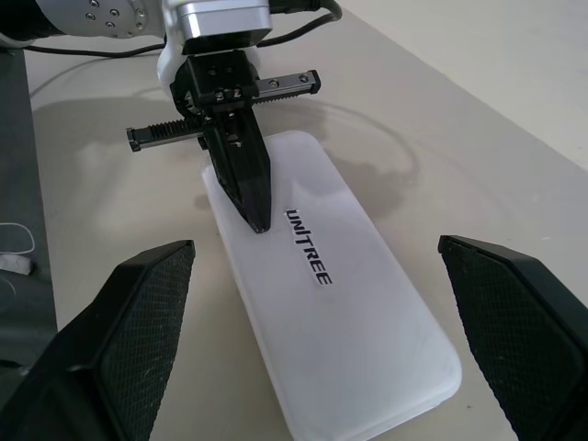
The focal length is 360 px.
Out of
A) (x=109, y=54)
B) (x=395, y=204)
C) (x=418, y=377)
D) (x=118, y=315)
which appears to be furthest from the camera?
(x=109, y=54)

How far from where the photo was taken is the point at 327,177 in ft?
0.75

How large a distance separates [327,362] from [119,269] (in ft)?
0.35

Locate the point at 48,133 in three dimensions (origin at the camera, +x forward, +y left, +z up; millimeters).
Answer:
(282, 190, 68)

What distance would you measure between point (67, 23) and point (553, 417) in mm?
292

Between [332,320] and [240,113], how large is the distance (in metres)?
0.12

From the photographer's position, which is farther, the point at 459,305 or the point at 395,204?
the point at 395,204

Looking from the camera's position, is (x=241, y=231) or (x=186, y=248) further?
(x=241, y=231)

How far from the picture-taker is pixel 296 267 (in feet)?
0.60

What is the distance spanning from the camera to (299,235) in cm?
19.7

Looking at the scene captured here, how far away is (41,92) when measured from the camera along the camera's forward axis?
0.31 meters

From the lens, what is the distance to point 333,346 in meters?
0.16

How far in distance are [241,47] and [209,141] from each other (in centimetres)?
5.3

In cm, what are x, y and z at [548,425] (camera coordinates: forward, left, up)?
(6.2, -4.5, -3.6)

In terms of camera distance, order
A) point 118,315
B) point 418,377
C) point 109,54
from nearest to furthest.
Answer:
point 118,315 → point 418,377 → point 109,54

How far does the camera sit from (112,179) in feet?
0.82

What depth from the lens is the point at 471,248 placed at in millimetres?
87

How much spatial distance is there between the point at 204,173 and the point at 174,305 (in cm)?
15.0

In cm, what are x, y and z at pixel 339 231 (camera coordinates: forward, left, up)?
(20.1, -2.8, -0.6)

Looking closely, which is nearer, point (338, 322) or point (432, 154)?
point (338, 322)

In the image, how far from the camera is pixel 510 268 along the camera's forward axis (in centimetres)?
7.2

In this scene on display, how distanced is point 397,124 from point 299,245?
0.552 feet

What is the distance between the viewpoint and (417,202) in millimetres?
250
